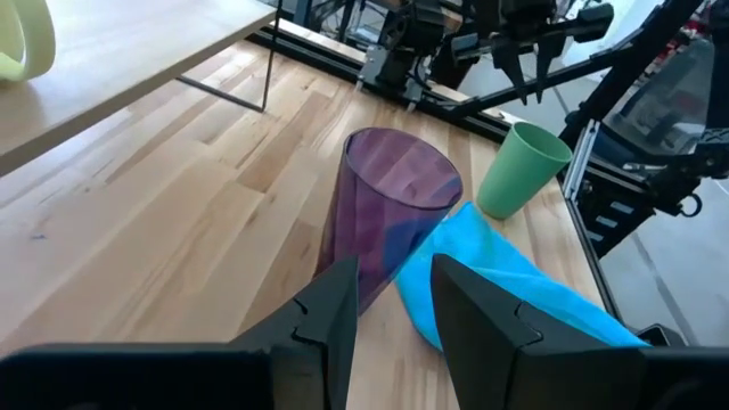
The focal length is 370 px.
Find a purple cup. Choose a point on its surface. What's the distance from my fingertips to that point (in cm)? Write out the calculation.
Where the fingertips would meet: at (401, 272), depth ≈ 11.0 cm
Purple cup: at (401, 204), depth ≈ 23.4 cm
Forward = object depth - fingertip depth = 23.4 - 11.0 = 12.4 cm
Right of the fingertips ≈ 1.2 cm
Down from the fingertips ≈ -2.1 cm
Straight-line distance = sqrt(forward^2 + right^2 + down^2) = sqrt(12.4^2 + 1.2^2 + (-2.1)^2) = 12.6 cm
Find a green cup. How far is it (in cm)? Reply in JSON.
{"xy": [535, 154], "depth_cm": 45.3}
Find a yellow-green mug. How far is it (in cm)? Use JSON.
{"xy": [26, 23], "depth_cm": 18.1}
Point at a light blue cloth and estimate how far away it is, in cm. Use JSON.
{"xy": [464, 238], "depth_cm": 46.2}
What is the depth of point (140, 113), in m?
0.455
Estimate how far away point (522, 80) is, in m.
0.487
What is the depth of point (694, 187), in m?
0.722
